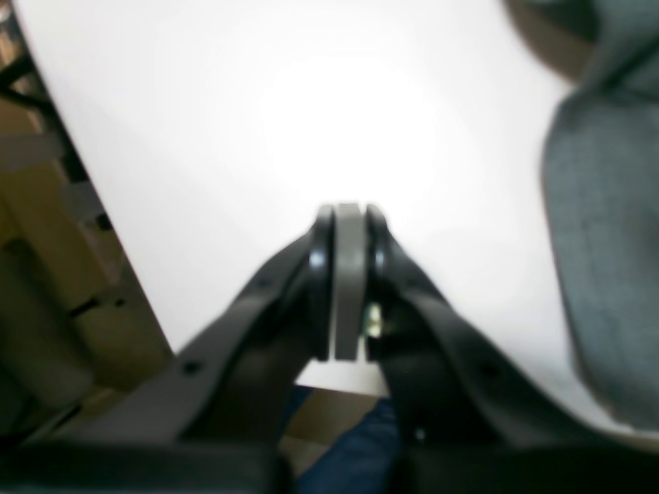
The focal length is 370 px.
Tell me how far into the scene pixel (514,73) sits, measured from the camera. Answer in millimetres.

It's roughly 103 mm from the lens.

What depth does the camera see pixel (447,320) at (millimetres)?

I'd say 73 mm.

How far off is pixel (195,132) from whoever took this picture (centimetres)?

I'd estimate 17.4 cm.

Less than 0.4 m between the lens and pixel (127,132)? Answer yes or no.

Yes

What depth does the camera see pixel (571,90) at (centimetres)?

9.8 cm, roughly.

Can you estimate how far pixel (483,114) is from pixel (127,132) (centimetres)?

17.6 cm

